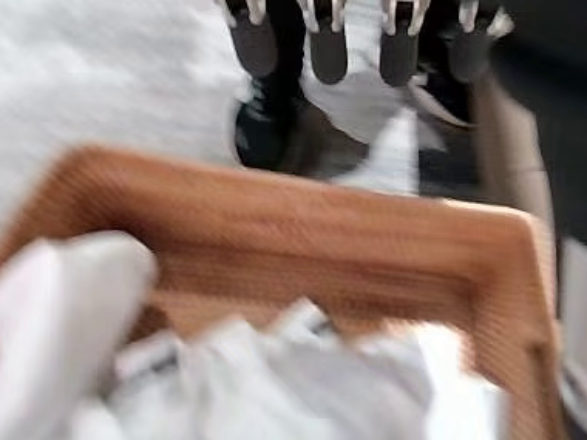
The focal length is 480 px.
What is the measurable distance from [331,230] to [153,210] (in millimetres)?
148

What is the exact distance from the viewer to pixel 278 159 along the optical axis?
76.0 cm

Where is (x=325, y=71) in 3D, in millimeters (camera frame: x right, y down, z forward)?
(13, -58, 190)

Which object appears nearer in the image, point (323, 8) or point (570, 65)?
point (570, 65)

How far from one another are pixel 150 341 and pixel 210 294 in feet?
0.210

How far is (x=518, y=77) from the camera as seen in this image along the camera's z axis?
0.073 meters

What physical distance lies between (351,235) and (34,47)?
708 mm

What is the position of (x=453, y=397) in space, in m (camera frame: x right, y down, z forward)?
(0.120, 0.135, 0.350)

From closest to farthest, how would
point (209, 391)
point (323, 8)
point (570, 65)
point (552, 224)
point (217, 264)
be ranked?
point (570, 65)
point (552, 224)
point (323, 8)
point (209, 391)
point (217, 264)

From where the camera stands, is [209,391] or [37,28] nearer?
[209,391]

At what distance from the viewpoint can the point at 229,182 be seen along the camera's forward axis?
15.43 inches

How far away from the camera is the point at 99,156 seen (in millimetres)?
396

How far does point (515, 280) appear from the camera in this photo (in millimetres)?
379

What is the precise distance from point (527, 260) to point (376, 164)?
1.522 feet

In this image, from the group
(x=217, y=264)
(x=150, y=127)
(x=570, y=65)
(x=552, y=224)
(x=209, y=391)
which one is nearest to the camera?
(x=570, y=65)

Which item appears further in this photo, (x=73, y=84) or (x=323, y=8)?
(x=73, y=84)

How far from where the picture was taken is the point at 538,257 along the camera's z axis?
0.355m

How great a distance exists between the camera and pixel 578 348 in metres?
0.120

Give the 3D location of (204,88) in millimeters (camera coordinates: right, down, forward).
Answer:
(-145, -223, 864)

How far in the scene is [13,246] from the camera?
341 millimetres

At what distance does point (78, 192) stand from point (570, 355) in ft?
1.215

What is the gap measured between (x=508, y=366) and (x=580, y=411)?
25.1 centimetres

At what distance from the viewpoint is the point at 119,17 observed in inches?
36.76
